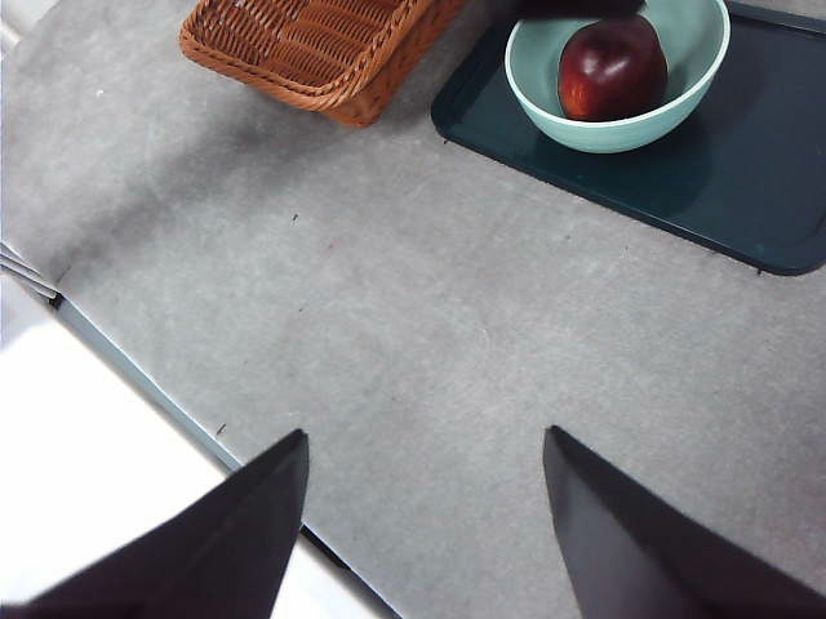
Query: How much do I need to move up or down, in my own frame, to center the gripper on the pale green bowl at pixel (692, 29)? (Unit: mm) Answer in a sentence.
Result: In tool coordinates, the vertical delta from the gripper's pointing axis to the pale green bowl at pixel (692, 29) is 100 millimetres up.
Query: What left-right shift would put the TCP in line with the pale green bowl at pixel (692, 29)? (Unit: mm) Answer in a sentence.
Result: The lateral move that lines the hand up with the pale green bowl at pixel (692, 29) is 155 millimetres to the right.
Query: How far should the fingers shift up or down, in the wrist frame, to be in line with the dark tray at pixel (732, 181)? (Unit: mm) Answer in a sentence.
Result: In the eye-in-hand camera, the up/down gap between the gripper's aim and the dark tray at pixel (732, 181) is 19 millimetres up.
Query: How far should I advance the hand so its fingertips are level with the pale green bowl at pixel (692, 29)? (Unit: mm) Answer in a sentence.
Result: Projected onto the approach axis, the distance from the fingertips to the pale green bowl at pixel (692, 29) comes to 269 millimetres.
Query: Which way, and how far, should the hand shift sideways to be centered on the dark tray at pixel (732, 181)? (Unit: mm) Answer in a sentence.
Result: The TCP must translate sideways to align with the dark tray at pixel (732, 181), by 175 millimetres to the right.
